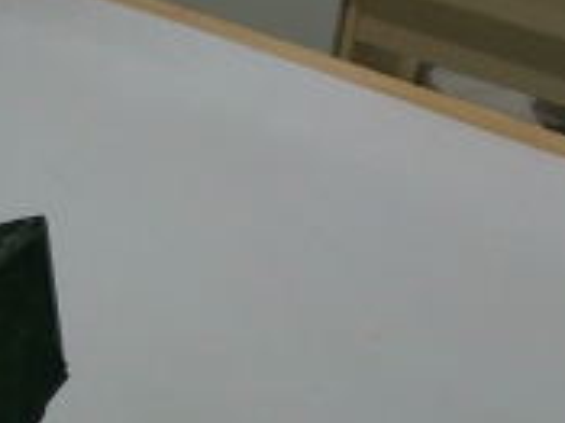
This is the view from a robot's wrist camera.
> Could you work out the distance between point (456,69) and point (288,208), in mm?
1265 millimeters.
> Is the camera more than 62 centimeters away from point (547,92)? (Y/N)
Y.
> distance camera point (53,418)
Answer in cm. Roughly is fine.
20 centimeters.
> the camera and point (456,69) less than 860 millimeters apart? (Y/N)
N.
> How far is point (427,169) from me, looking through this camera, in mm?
364 millimeters.
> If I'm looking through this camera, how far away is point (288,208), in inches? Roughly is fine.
12 inches.
